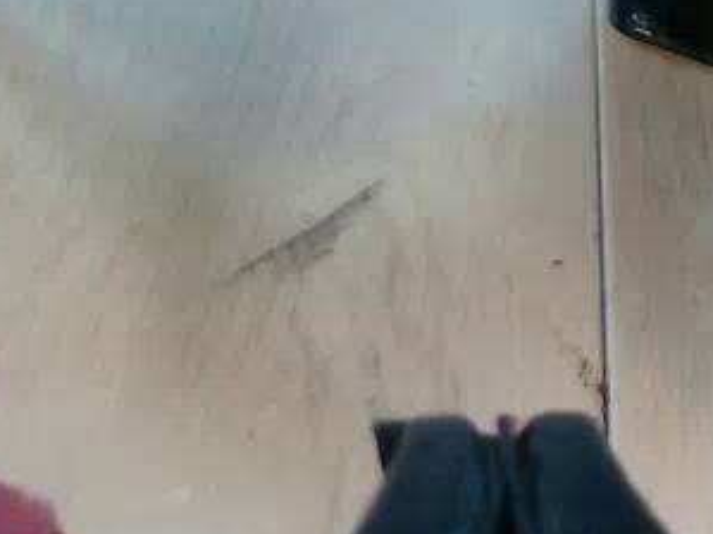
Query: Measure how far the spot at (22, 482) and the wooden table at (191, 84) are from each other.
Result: 14.8 cm
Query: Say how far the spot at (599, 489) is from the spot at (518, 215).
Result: 35.7 cm
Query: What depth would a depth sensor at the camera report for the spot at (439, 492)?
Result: 10.2 cm
